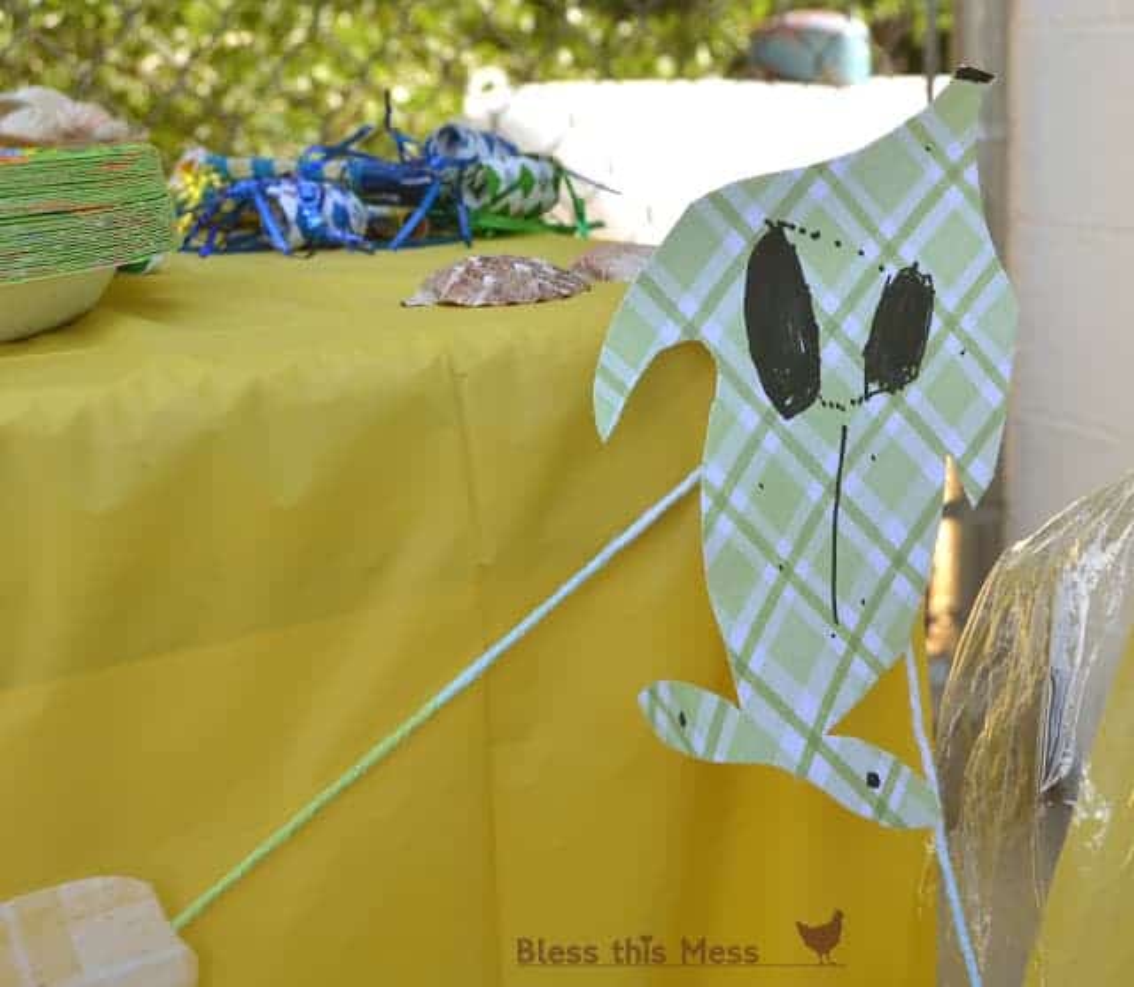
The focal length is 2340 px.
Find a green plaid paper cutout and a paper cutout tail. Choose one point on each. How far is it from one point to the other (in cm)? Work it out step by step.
Green plaid paper cutout: pixel (801, 452), depth ≈ 81.4 cm
Paper cutout tail: pixel (755, 743), depth ≈ 82.3 cm
Difference in the image plane ≈ 10.3 cm
Depth difference = 82.3 − 81.4 = 0.9 cm
Distance = √(difference in the image plane² + depth difference²) = √(10.3² + 0.9²) = 10.3 cm
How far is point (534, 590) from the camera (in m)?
0.83
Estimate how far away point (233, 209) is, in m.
1.06
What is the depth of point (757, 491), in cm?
81.2
